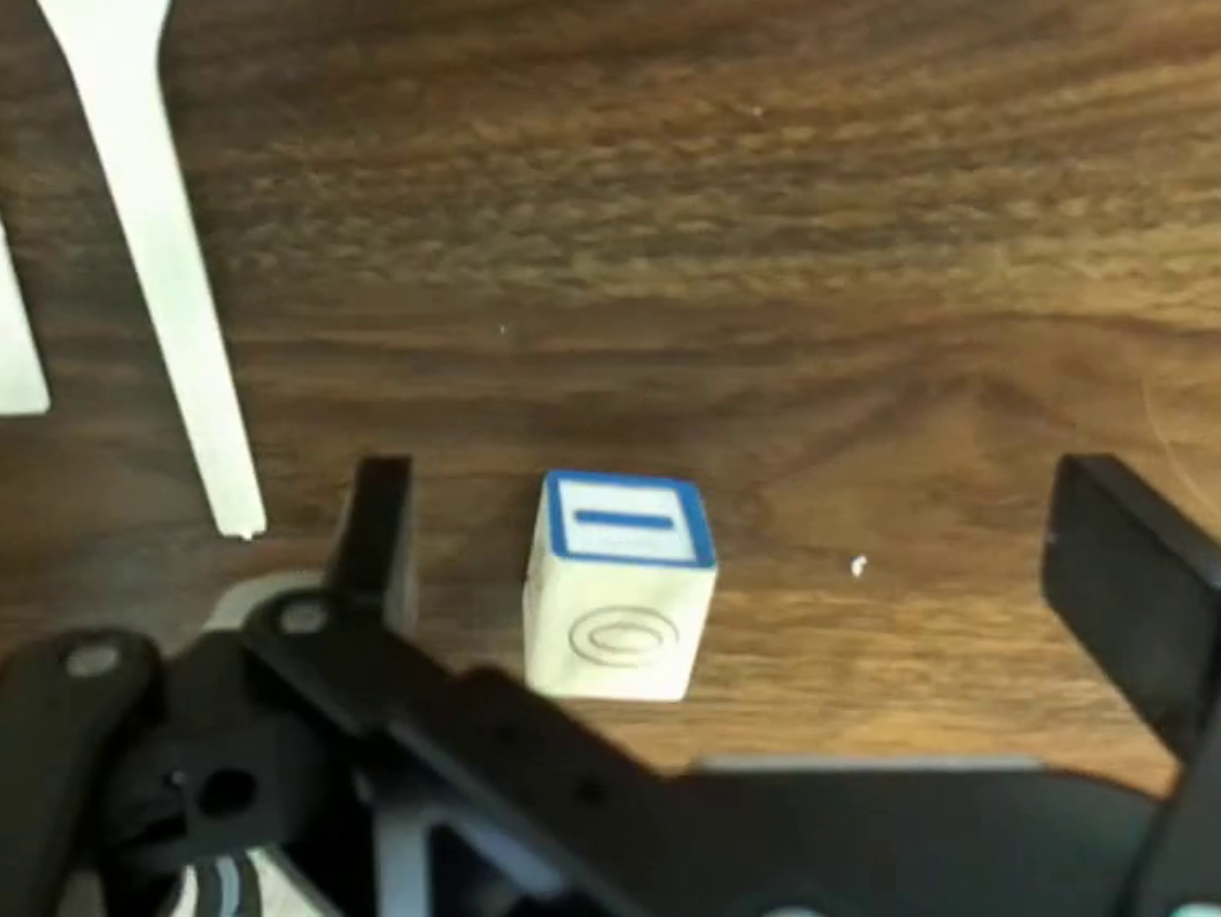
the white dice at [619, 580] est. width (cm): 3
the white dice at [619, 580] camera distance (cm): 20
